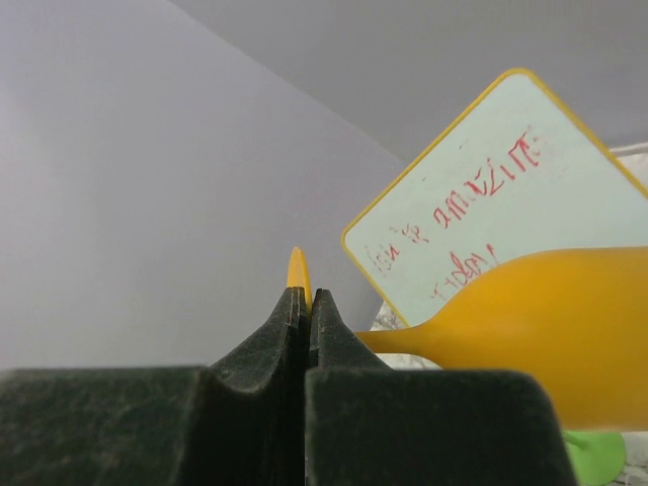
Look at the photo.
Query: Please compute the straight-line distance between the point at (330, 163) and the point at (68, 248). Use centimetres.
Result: About 53.0 centimetres.
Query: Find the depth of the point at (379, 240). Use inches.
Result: 23.8 inches, roughly.
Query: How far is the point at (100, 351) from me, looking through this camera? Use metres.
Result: Roughly 0.708 metres.
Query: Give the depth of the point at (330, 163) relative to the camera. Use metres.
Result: Looks like 0.876 metres.
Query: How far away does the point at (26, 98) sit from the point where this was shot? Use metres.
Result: Roughly 0.652 metres from the viewpoint.
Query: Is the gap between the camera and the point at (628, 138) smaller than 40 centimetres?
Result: no
